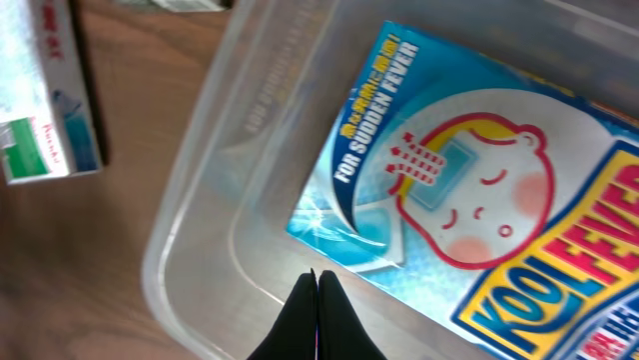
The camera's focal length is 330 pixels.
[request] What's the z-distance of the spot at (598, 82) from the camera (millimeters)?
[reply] About 142 mm.
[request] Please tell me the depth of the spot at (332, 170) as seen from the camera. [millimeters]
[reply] Looks like 138 mm.
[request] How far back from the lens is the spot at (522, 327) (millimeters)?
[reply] Maybe 127 mm.
